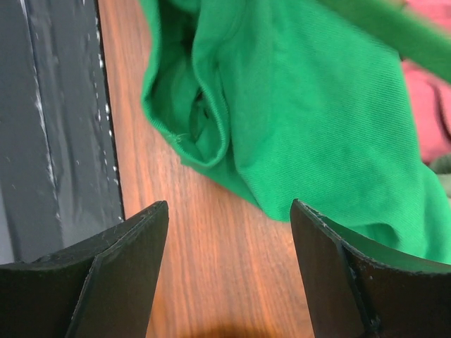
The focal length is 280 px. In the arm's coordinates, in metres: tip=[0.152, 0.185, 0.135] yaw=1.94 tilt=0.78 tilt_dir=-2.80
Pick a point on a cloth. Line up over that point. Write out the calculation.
Cloth: pixel (275, 98)
Spot straight below the gripper: (226, 181)
Gap right in the picture ≈ 0.039 m
Gap up in the picture ≈ 0.072 m
Picture right, in the arm's axes = (cos(yaw), sin(yaw)) = (cos(1.94), sin(1.94)) = (-0.361, 0.933)
Picture up, in the arm's axes = (-sin(yaw), cos(yaw)) = (-0.933, -0.361)
Move = gap right * picture right + gap up * picture up = 0.039 * (-0.361, 0.933) + 0.072 * (-0.933, -0.361) = (-0.081, 0.010) m
Goal = tip + move = (0.152, 0.185) + (-0.081, 0.010) = (0.071, 0.195) m
Distance to move = sqrt((-0.081)^2 + 0.010^2) = 0.082 m
Already lined up (within 0.02 m)? 0.082 >= 0.02, so no
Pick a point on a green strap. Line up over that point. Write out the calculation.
Green strap: pixel (407, 33)
Spot straight below the gripper: (226, 181)
Gap right in the picture ≈ 0.059 m
Gap up in the picture ≈ 0.070 m
Picture right, in the arm's axes = (cos(yaw), sin(yaw)) = (cos(1.94), sin(1.94)) = (-0.361, 0.933)
Picture up, in the arm's axes = (-sin(yaw), cos(yaw)) = (-0.933, -0.361)
Move = gap right * picture right + gap up * picture up = 0.059 * (-0.361, 0.933) + 0.070 * (-0.933, -0.361) = (-0.087, 0.030) m
Goal = tip + move = (0.152, 0.185) + (-0.087, 0.030) = (0.065, 0.215) m
Distance to move = sqrt((-0.087)^2 + 0.030^2) = 0.092 m
Already lined up (within 0.02 m)? 0.092 >= 0.02, so no
